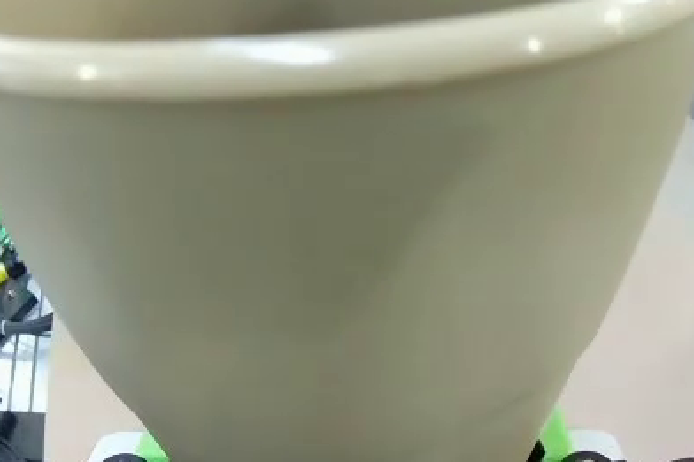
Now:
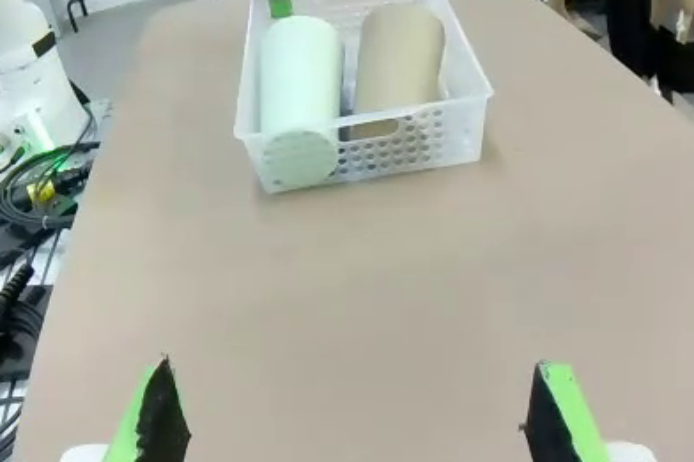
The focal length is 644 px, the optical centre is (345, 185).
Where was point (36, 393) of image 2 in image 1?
out of view
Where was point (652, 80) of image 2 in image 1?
hidden
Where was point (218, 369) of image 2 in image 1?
out of view
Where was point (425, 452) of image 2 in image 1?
out of view
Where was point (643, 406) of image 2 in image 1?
out of view
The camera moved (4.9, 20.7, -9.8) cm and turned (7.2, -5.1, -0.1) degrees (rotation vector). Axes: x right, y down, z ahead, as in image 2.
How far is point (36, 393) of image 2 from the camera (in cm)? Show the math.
In image 1: out of view, so can't triangulate
Depth: about 40.6 cm
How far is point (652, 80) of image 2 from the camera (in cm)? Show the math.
In image 1: hidden, so can't triangulate
Depth: about 220.7 cm
